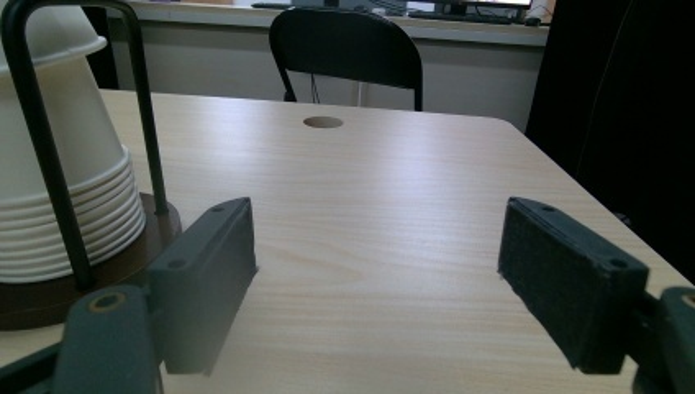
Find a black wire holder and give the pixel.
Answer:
(149,105)

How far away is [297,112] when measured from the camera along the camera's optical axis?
1.568 feet

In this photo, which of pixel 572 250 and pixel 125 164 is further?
pixel 125 164

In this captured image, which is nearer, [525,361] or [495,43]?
[525,361]

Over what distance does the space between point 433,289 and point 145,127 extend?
18.4cm

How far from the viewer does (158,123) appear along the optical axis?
405 millimetres

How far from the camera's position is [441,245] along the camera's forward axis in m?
0.231

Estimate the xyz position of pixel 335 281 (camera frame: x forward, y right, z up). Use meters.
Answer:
(0.195, -0.006, -0.047)

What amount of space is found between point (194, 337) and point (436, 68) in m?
1.557

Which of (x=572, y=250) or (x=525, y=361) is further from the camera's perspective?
(x=525, y=361)

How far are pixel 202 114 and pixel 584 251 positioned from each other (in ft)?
1.499

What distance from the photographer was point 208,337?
7.2cm

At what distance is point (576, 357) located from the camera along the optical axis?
0.236 ft

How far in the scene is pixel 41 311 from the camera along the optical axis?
153 millimetres

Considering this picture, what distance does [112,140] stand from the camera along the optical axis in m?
0.177

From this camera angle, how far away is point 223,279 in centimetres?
8.1

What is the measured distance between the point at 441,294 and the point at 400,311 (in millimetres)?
28

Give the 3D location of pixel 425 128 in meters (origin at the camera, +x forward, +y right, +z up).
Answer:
(0.447, 0.098, 0.085)
